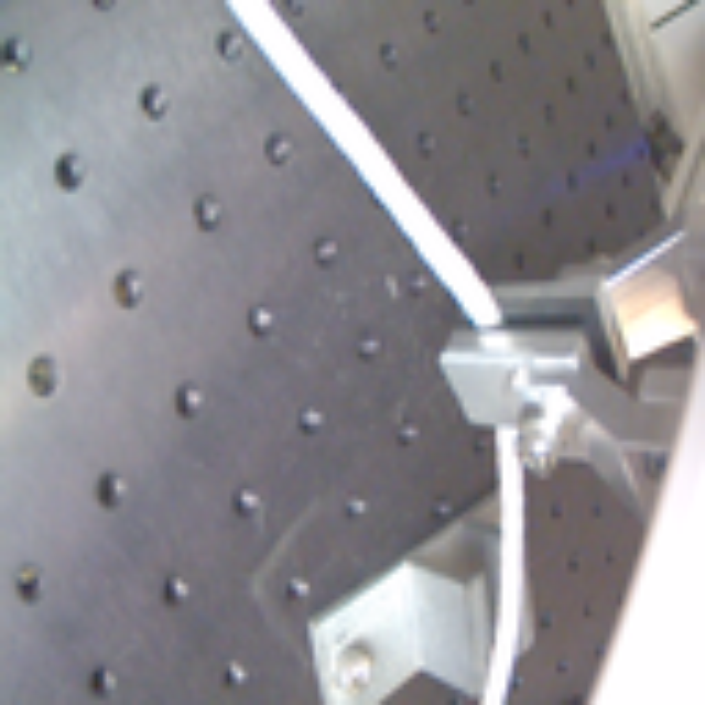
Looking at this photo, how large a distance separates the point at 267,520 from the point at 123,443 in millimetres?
41

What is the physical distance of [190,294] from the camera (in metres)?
0.138

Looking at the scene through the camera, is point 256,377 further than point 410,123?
No

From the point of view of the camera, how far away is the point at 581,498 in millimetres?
240

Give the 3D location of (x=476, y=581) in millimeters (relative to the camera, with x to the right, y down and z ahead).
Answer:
(36, 47, 157)

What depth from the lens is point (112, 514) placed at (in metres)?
0.126

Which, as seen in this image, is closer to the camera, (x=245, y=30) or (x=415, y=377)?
(x=245, y=30)

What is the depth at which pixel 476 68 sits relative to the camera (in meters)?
0.202

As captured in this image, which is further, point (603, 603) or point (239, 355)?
point (603, 603)

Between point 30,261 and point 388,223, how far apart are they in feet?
0.336

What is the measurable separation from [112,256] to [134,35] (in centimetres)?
4.1

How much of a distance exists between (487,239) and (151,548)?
0.137 meters

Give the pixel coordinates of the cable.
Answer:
[371, 167]

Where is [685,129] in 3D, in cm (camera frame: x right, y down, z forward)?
(41.4, -21.0, 62.6)

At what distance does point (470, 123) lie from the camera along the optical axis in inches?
7.85

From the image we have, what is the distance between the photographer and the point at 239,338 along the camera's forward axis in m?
0.146

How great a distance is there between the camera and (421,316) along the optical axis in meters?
0.184

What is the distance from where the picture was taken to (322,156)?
0.530 feet
